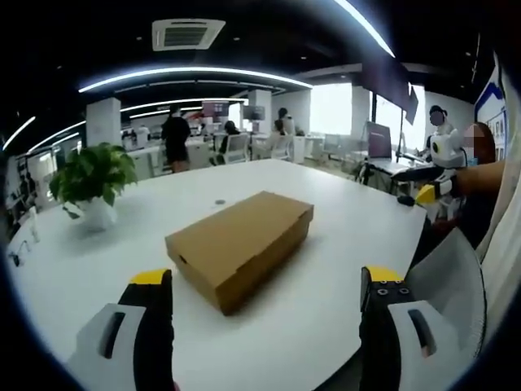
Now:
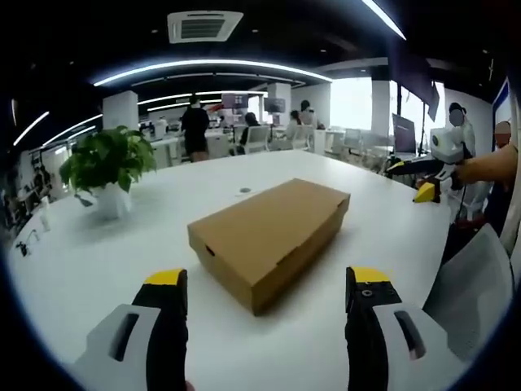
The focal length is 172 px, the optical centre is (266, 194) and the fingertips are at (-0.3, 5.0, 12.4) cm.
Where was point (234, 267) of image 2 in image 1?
[201, 273]
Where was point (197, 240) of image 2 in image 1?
[172, 250]
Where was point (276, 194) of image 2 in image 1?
[245, 206]
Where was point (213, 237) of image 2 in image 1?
[186, 248]
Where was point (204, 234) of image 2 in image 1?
[179, 245]
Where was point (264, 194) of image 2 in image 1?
[234, 206]
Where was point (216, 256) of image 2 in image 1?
[188, 264]
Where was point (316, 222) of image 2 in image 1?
[276, 233]
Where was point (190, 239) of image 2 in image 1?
[167, 249]
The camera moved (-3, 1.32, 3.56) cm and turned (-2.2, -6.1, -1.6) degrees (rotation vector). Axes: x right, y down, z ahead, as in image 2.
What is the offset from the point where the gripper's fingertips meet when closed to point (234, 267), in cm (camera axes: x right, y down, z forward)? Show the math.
Same point in image 1: (201, 273)
Lens distortion: too large to triangulate
Depth ≈ 18.0 cm
Right of the camera ≈ -3.7 cm
Down from the camera ≈ 8.3 cm
Offset = (right, down, depth) − fingertips = (-3.7, 8.3, 18.0) − (-0.3, 5.0, 12.4) = (-3.4, 3.3, 5.6) cm
Is that point where the fingertips would close? no
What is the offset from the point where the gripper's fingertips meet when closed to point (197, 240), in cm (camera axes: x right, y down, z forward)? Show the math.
Same point in image 1: (172, 250)
Lens distortion: too large to triangulate
Depth ≈ 23.7 cm
Right of the camera ≈ -10.4 cm
Down from the camera ≈ 7.0 cm
Offset = (right, down, depth) − fingertips = (-10.4, 7.0, 23.7) − (-0.3, 5.0, 12.4) = (-10.1, 2.0, 11.3) cm
Is that point where the fingertips would close? no
